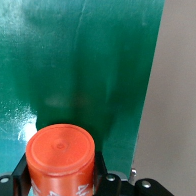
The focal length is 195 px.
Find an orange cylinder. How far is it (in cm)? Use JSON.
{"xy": [60, 164], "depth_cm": 11.3}
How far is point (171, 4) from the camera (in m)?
0.190
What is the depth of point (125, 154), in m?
0.170
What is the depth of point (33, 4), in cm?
12.8
